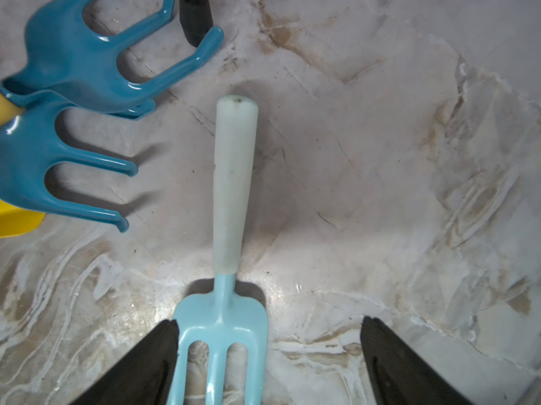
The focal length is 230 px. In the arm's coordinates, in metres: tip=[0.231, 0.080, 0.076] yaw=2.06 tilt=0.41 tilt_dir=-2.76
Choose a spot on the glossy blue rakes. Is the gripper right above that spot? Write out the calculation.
Glossy blue rakes: pixel (22, 158)
Spot straight below the gripper: (268, 271)
Offset right in the picture ≈ -0.148 m
Offset up in the picture ≈ 0.072 m
Picture right, in the arm's axes = (cos(yaw), sin(yaw)) = (cos(2.06), sin(2.06)) = (-0.470, 0.883)
Picture up, in the arm's axes = (-sin(yaw), cos(yaw)) = (-0.883, -0.470)
Move = offset right * picture right + offset up * picture up = -0.148 * (-0.470, 0.883) + 0.072 * (-0.883, -0.470) = (0.006, -0.165) m
Target = tip + move = (0.231, 0.080) + (0.006, -0.165) = (0.237, -0.085) m
Length of the move = sqrt(0.006^2 + (-0.165)^2) = 0.165 m
Lined up (within 0.02 m)? 0.165 >= 0.02, so no
